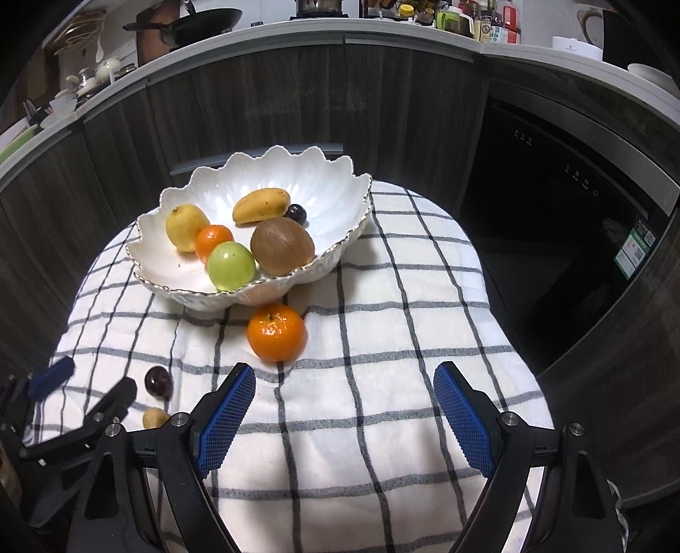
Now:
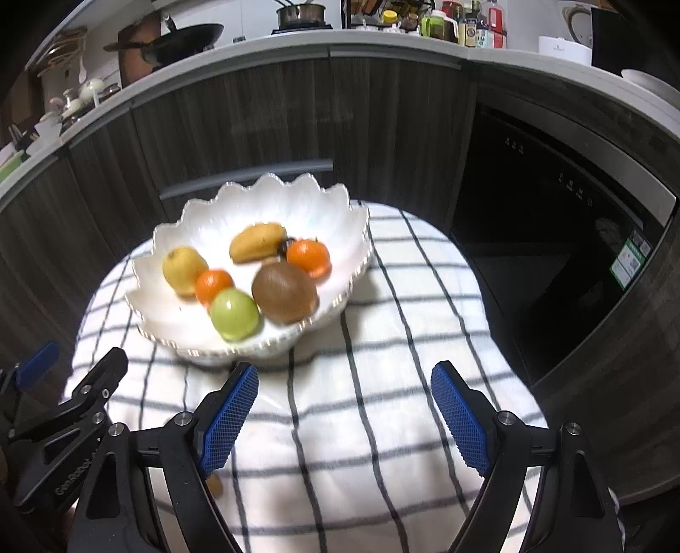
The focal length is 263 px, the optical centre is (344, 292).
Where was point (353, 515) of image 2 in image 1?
[331, 484]
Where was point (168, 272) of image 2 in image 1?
[170, 226]
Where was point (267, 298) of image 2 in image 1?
[264, 250]
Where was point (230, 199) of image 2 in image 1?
[238, 167]
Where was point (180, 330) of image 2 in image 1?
[176, 282]
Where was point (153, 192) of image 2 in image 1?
[164, 168]
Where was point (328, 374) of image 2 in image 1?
[317, 331]
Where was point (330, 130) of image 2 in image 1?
[342, 116]
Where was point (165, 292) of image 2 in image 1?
[166, 249]
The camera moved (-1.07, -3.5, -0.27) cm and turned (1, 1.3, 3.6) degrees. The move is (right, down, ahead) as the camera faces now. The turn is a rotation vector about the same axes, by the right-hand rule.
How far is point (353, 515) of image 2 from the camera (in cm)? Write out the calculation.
Match in image 1: (331, 484)
Lens distortion: too large to triangulate
Estimated depth: about 14.6 cm
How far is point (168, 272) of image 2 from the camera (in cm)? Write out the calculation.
Match in image 1: (170, 226)
Lens distortion: too large to triangulate
Estimated depth: about 24.3 cm
